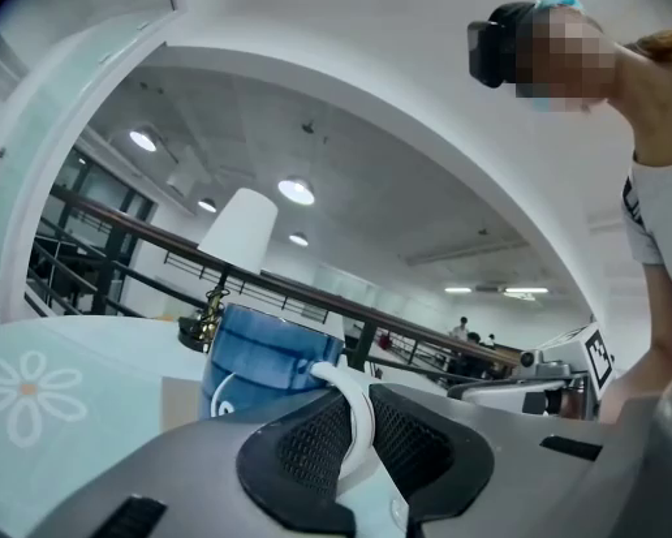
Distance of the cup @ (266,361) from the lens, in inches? 3.4 inches
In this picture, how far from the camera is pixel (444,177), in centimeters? 251.8 centimeters
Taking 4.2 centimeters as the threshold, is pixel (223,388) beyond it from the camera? yep
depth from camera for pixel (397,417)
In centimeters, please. 7.0 centimeters
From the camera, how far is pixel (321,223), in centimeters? 506.0 centimeters
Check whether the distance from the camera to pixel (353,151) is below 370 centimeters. yep
